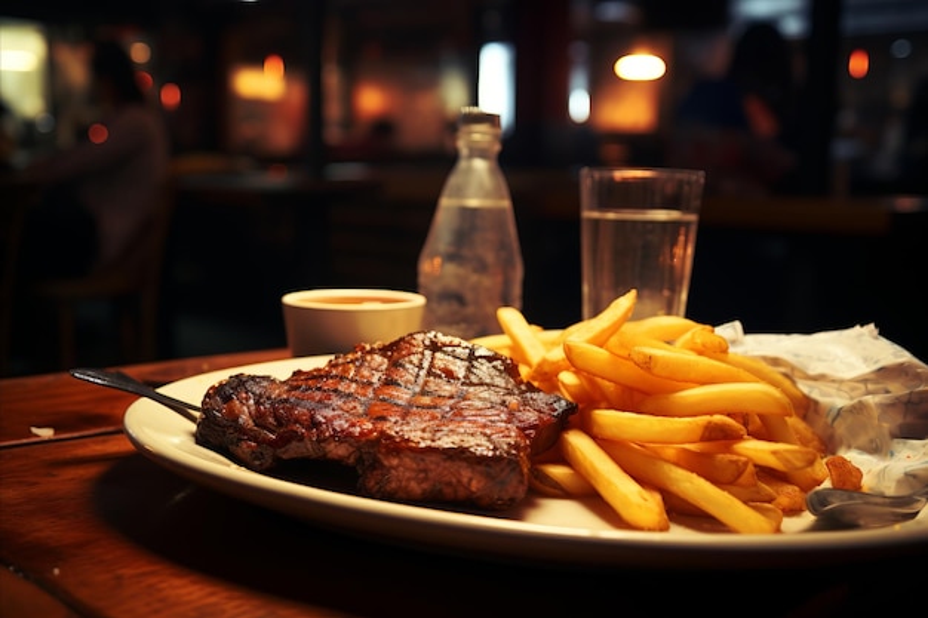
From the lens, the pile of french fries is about 27.0 in away.
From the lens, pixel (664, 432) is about 26.9 in away.
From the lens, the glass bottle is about 37.9 in away.
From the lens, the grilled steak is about 26.5 in away.
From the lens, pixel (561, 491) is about 26.9 in away.
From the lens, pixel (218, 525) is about 26.1 in away.
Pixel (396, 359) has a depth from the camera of 28.9 in.
